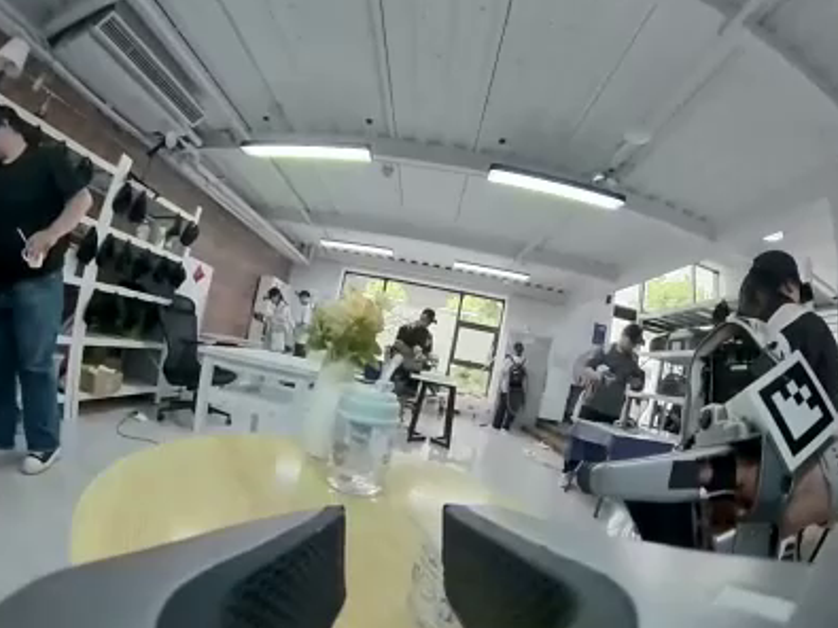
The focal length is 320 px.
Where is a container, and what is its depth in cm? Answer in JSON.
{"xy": [365, 412], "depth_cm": 43.2}
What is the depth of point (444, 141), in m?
2.585
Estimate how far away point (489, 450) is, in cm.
372.1
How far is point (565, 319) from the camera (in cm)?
510.1
